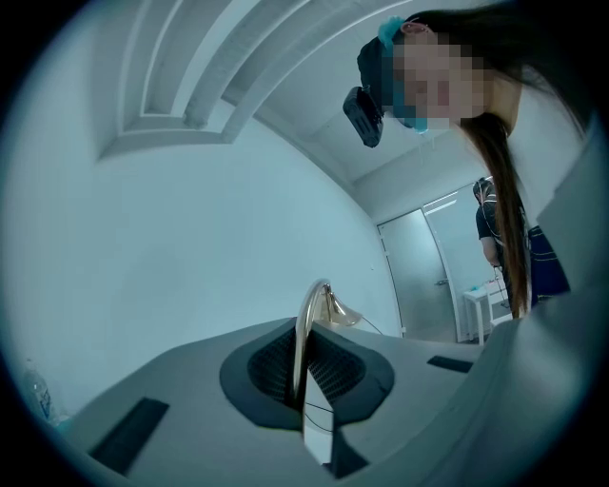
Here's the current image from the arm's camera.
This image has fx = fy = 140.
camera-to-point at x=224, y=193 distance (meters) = 0.6
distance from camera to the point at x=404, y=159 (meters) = 2.2
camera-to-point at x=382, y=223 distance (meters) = 2.4
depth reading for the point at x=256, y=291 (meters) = 0.5
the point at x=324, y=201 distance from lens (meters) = 1.3
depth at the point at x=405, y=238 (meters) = 2.2
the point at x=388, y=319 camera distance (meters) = 1.6
